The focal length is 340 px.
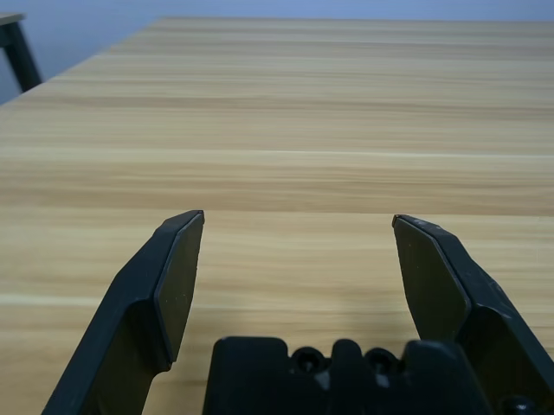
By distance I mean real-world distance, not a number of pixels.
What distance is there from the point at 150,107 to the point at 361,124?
0.797 feet

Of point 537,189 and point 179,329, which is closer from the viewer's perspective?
point 179,329

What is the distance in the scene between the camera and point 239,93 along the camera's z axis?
44.2cm

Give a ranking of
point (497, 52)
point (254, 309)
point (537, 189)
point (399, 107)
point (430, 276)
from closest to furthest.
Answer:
point (430, 276), point (254, 309), point (537, 189), point (399, 107), point (497, 52)

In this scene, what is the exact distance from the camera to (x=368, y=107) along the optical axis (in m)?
0.403

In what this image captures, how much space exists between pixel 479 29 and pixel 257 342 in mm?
926

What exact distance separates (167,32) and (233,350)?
33.96 inches

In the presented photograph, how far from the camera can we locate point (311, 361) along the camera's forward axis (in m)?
0.065

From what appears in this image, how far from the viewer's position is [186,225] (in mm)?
103

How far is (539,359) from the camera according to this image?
0.065m

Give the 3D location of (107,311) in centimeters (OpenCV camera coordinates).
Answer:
(-3.6, 2.1, 7.1)

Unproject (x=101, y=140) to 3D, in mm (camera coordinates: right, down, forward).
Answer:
(-169, -67, 327)

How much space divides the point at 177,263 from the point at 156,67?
21.28 inches

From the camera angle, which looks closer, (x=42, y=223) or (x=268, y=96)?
(x=42, y=223)

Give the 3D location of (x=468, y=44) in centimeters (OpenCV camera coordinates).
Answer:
(37.4, -32.5, 66.4)

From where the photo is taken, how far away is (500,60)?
577 millimetres

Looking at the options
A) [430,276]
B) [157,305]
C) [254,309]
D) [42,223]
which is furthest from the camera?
[42,223]

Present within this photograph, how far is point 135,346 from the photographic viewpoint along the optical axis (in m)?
0.075

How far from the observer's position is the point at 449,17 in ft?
2.721

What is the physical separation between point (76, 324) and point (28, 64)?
1035 millimetres

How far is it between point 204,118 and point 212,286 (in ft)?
0.794

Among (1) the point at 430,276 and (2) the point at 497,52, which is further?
(2) the point at 497,52

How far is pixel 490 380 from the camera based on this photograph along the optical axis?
7.5cm
